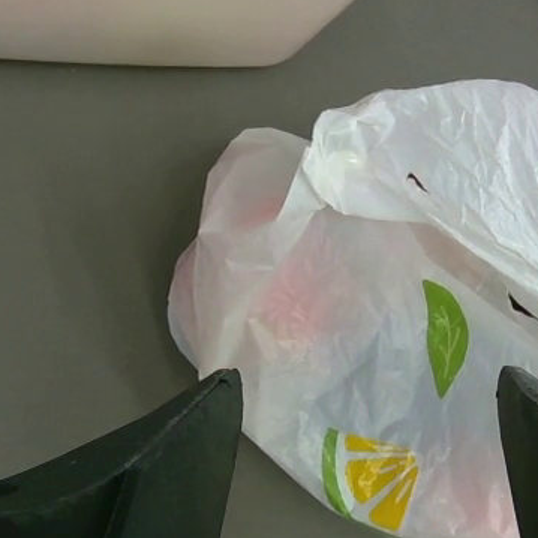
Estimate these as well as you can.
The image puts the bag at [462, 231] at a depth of 245 millimeters.
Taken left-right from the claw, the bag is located 41 millimeters right.
